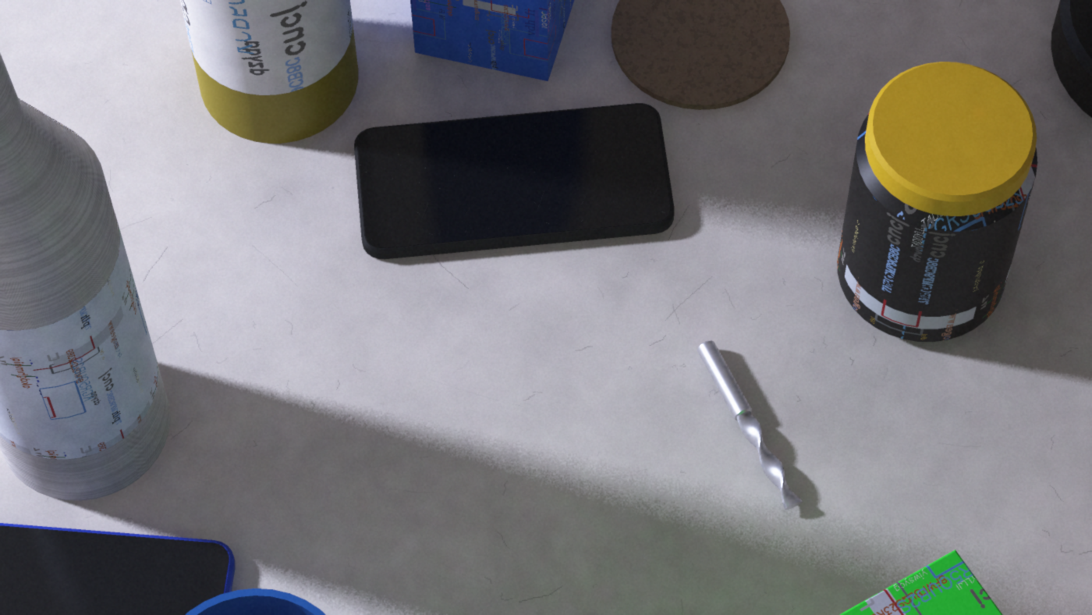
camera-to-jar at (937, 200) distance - 108.2 centimetres.
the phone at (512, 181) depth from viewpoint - 121.8 centimetres.
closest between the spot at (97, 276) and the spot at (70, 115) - The spot at (97, 276).
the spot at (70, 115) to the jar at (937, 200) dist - 42.2 centimetres.
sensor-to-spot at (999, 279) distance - 115.5 centimetres.
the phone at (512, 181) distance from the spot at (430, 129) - 4.8 centimetres.
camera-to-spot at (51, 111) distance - 125.0 centimetres.
